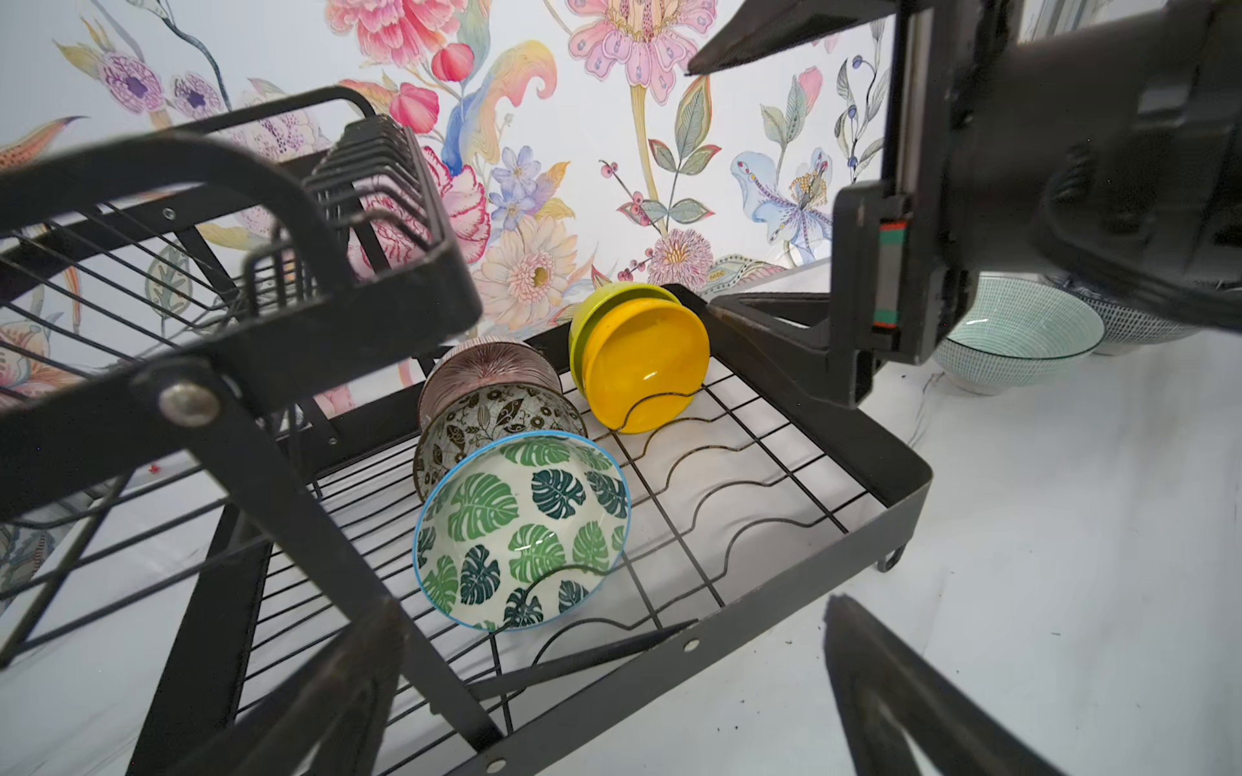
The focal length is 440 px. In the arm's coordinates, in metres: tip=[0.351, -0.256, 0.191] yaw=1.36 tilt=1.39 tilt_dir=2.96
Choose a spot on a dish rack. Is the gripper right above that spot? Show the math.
Dish rack: at (209, 459)
Going straight down, the gripper lands: below the image
Gap right in the image ~ -0.071 m
Gap up in the image ~ 0.015 m
Image right, in the arm's axes = (cos(yaw), sin(yaw)) = (cos(1.36), sin(1.36)) = (0.209, 0.978)
Image up, in the arm's axes = (-sin(yaw), cos(yaw)) = (-0.978, 0.209)
Move = gap right * image right + gap up * image up = -0.071 * (0.209, 0.978) + 0.015 * (-0.978, 0.209) = (-0.030, -0.066) m
Goal = tip + move = (0.351, -0.256) + (-0.030, -0.066) = (0.321, -0.322) m
Distance to move = sqrt((-0.030)**2 + (-0.066)**2) = 0.072 m
Lined up (within 0.02 m)? 0.072 >= 0.02, so no
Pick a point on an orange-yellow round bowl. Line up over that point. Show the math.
Orange-yellow round bowl: at (649, 348)
Going straight down, the gripper lands: below the image
Gap right in the image ~ 0.016 m
Gap up in the image ~ 0.270 m
Image right, in the arm's axes = (cos(yaw), sin(yaw)) = (cos(1.36), sin(1.36)) = (0.209, 0.978)
Image up, in the arm's axes = (-sin(yaw), cos(yaw)) = (-0.978, 0.209)
Move = gap right * image right + gap up * image up = 0.016 * (0.209, 0.978) + 0.270 * (-0.978, 0.209) = (-0.261, 0.072) m
Goal = tip + move = (0.351, -0.256) + (-0.261, 0.072) = (0.090, -0.184) m
Distance to move = sqrt((-0.261)**2 + 0.072**2) = 0.271 m
Lined up before moving (within 0.02 m)? 0.271 >= 0.02, so no
